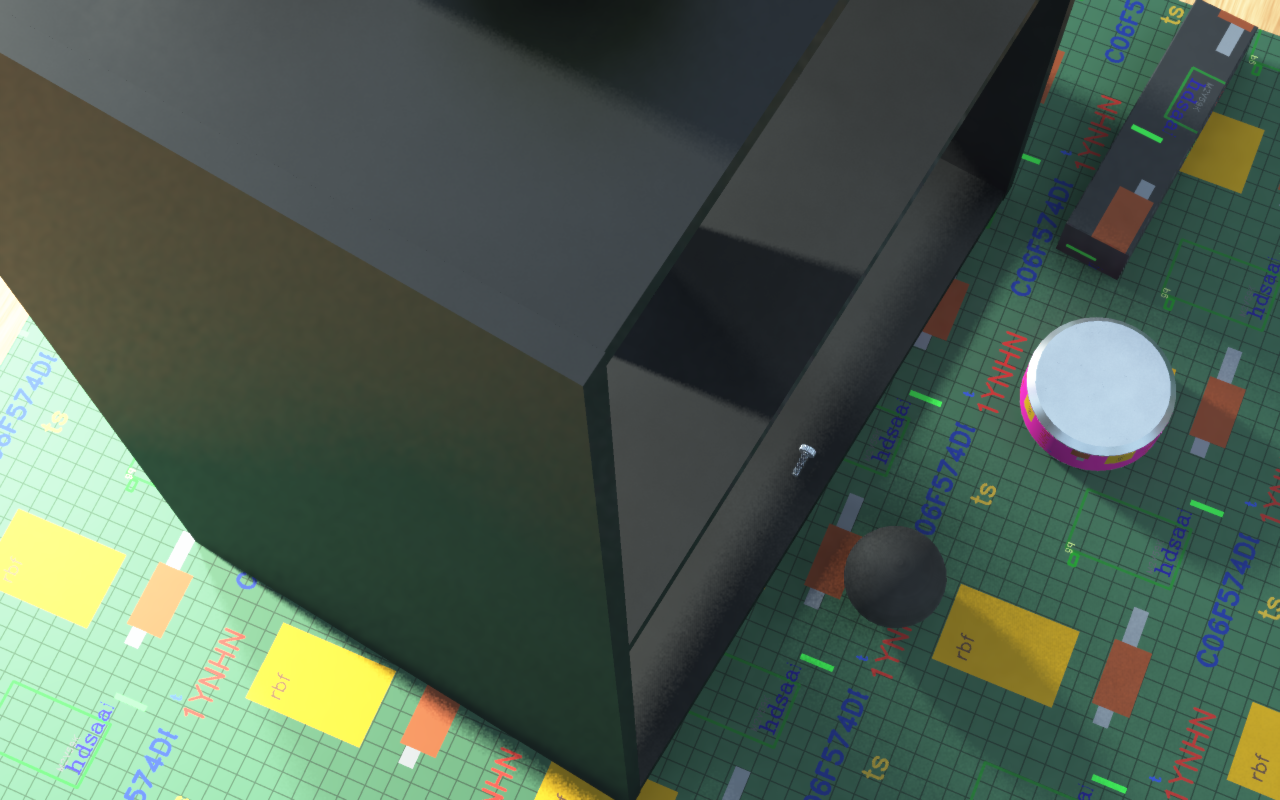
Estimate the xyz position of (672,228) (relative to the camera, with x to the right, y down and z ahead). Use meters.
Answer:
(0.009, -0.046, 0.559)

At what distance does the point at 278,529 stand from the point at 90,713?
0.789 ft

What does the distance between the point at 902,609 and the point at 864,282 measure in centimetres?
21.2

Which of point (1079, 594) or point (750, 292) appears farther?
point (1079, 594)

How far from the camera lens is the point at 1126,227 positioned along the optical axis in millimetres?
1227

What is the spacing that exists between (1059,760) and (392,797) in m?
0.368

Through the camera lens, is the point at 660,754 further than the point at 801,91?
Yes

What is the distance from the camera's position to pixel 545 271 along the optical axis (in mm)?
556

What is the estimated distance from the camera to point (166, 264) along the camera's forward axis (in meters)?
0.681

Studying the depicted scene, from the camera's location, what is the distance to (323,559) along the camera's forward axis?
1007 mm

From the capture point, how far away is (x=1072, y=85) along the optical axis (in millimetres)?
1302

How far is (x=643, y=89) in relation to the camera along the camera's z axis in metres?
0.574

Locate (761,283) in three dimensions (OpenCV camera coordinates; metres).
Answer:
(0.052, -0.050, 0.899)

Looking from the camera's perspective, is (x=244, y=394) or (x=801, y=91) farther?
(x=801, y=91)

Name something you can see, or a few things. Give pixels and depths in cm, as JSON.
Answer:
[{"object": "box", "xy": [1156, 139], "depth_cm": 124.7}, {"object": "can", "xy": [1097, 394], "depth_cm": 119.2}]

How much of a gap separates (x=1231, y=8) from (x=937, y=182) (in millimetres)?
982

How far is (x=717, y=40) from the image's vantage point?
0.579 meters

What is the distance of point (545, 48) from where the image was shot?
1.901 feet
